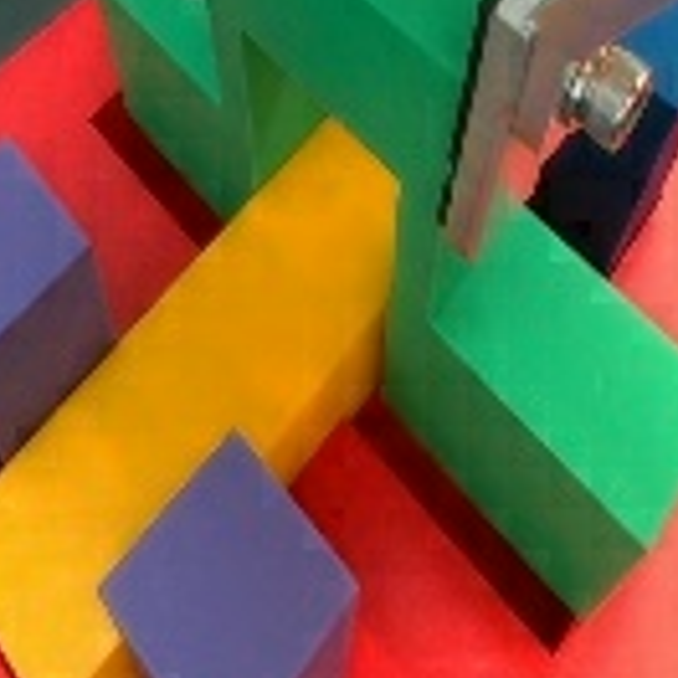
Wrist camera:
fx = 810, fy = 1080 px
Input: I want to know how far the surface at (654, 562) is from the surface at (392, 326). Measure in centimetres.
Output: 7.4
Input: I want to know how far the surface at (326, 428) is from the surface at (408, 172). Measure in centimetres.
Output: 6.6
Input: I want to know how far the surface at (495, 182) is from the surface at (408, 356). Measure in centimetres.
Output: 6.7
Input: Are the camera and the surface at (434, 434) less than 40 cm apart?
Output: yes
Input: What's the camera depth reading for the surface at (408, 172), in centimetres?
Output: 14.0
